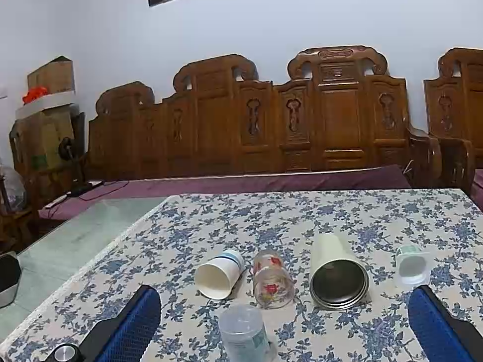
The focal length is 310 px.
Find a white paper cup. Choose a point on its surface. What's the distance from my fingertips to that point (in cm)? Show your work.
Where the fingertips would meet: pixel (286, 288), depth ≈ 12.9 cm
White paper cup: pixel (215, 278), depth ≈ 49.9 cm
Ahead = object depth − fingertip depth = 49.9 − 12.9 = 37.0 cm
Right of the fingertips ≈ -11.7 cm
Down from the fingertips ≈ 8.9 cm
Distance = √(ahead² + right² + down²) = √(37.0² + (-11.7)² + 8.9²) = 39.8 cm
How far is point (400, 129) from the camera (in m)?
1.460
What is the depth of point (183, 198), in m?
1.019
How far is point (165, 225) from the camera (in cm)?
83.5
